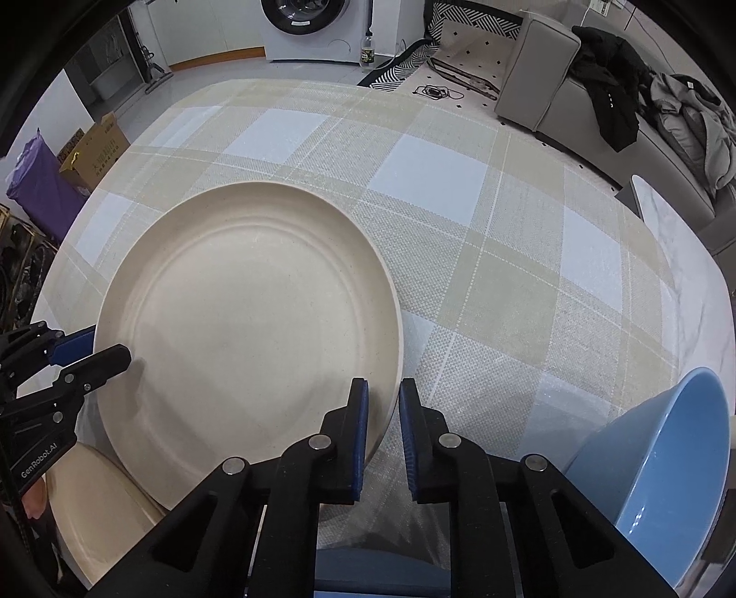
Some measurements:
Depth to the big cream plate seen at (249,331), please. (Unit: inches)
about 6.2 inches
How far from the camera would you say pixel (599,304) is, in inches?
about 6.9 inches
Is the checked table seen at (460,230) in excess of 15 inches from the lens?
no
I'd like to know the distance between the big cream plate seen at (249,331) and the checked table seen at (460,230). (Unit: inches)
about 6.1 inches
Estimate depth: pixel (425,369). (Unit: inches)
about 6.3 inches
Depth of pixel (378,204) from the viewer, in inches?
about 7.4 inches
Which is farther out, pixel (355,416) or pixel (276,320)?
pixel (276,320)
